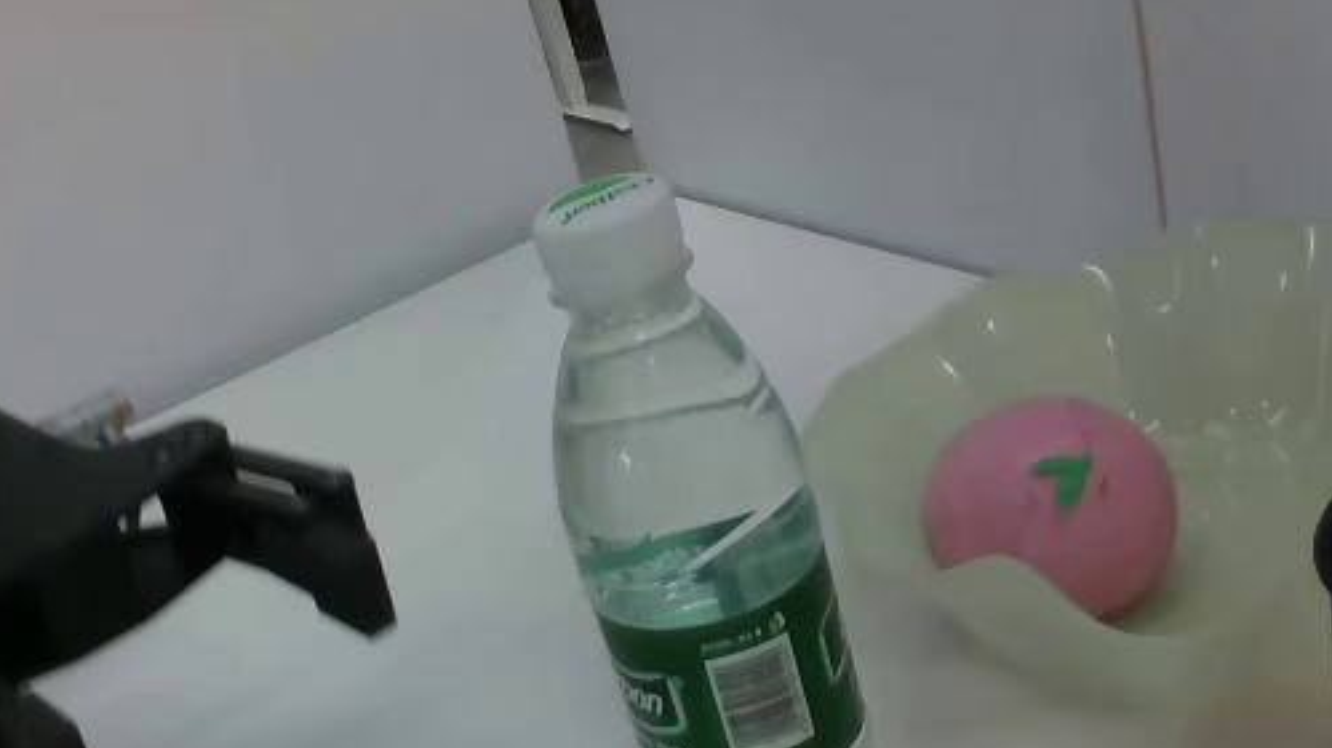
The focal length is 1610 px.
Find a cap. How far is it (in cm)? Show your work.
Position in the image: (609, 239)
Endpoints: (542, 259), (678, 220)
Size in pixels = √((678 - 542)² + (259 - 220)²) = 141 px
Actual size ≈ 3.1 cm
Distance = focal length · actual size / size in pixels = 1610 · 3.1 / 141 = 35.4 cm
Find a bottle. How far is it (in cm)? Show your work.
Position in the image: (687, 506)
Endpoints: (576, 556), (810, 492)
Size in pixels = √((810 - 576)² + (556 - 492)²) = 243 px
Actual size ≈ 5.8 cm
Distance = focal length · actual size / size in pixels = 1610 · 5.8 / 243 = 38.4 cm
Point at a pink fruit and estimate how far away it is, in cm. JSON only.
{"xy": [1055, 482], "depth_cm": 44.7}
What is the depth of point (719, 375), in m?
0.369
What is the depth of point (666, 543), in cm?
37.8
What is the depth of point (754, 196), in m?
0.844
